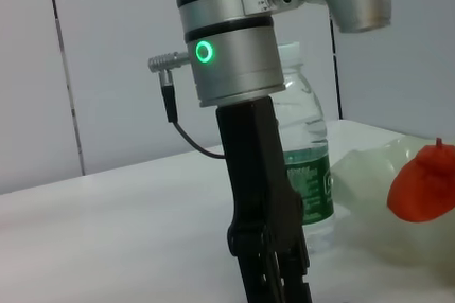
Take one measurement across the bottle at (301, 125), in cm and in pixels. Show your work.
Real span ≈ 17.9 cm
Edges: (285, 44), (327, 249)
Apparent span = √((327 - 285)² + (249 - 44)²) = 209 px
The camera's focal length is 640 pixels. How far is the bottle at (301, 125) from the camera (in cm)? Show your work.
Distance = focal length · real span / apparent span = 640 · 17.9 / 209 = 54.8 cm
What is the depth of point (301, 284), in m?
0.422
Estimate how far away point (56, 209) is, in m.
0.745
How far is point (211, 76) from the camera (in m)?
0.377
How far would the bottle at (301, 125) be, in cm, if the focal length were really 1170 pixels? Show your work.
Distance = focal length · real span / apparent span = 1170 · 17.9 / 209 = 100.2 cm
